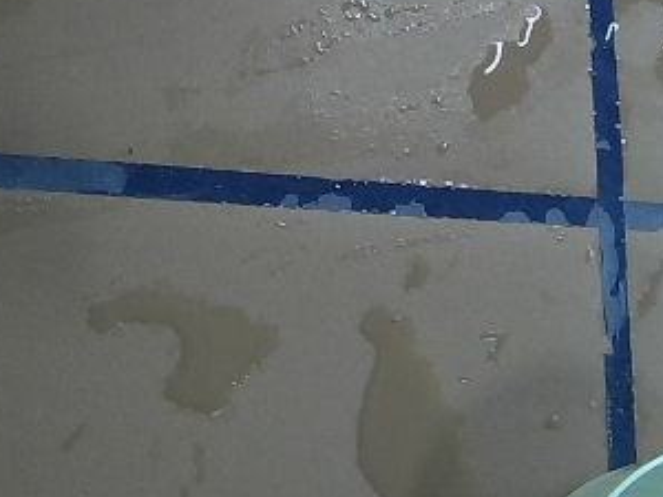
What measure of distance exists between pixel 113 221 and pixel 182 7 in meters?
0.068

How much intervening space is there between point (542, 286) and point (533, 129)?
0.170ft

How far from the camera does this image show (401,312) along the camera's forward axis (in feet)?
1.040

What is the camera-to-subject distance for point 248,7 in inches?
12.32

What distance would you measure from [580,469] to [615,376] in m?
0.032

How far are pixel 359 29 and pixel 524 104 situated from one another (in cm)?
6.2

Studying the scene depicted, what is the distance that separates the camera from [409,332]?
317 mm

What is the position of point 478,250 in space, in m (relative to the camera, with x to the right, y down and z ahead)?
(0.047, 0.001, 0.327)

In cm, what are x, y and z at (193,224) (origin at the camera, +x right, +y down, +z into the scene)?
(-4.0, -0.7, 30.1)

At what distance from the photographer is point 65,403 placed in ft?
0.937

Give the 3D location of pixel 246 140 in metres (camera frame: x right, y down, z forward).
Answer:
(-0.026, -0.033, 0.308)

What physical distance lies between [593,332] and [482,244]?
0.047 m

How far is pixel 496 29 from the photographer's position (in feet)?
1.107

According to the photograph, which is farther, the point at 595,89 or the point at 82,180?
the point at 595,89

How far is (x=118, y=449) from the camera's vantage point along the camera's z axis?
28.8cm

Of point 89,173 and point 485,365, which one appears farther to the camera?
point 485,365

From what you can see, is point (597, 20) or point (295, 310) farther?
point (597, 20)

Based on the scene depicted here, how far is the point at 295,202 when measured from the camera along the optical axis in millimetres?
311

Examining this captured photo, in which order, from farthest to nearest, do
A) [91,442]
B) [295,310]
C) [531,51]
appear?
[531,51] > [295,310] > [91,442]

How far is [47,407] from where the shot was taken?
284 millimetres

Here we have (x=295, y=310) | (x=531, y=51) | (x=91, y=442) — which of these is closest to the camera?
(x=91, y=442)

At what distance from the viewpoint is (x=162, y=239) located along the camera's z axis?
29.8 cm

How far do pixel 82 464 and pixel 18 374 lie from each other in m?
0.030
